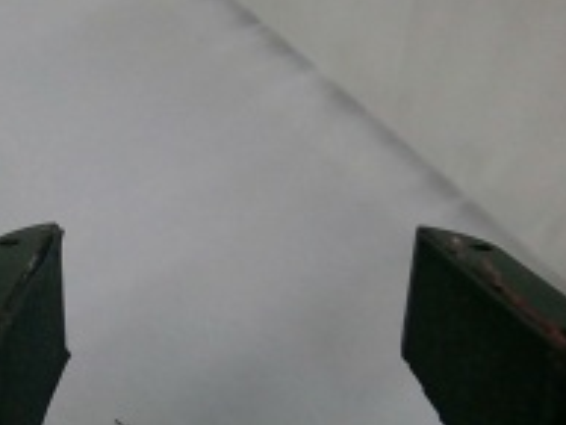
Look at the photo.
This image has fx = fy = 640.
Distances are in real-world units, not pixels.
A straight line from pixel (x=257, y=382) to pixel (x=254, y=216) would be 49 millimetres long.
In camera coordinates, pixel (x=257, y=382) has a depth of 155 millimetres.
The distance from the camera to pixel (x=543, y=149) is 154 millimetres.
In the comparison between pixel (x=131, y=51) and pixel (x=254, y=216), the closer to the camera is pixel (x=254, y=216).
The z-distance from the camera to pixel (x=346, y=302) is 169 millimetres.
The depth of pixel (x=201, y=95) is 209 millimetres.
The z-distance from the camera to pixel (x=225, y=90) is 211 millimetres.
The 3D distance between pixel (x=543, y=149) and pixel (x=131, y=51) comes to 135 millimetres.
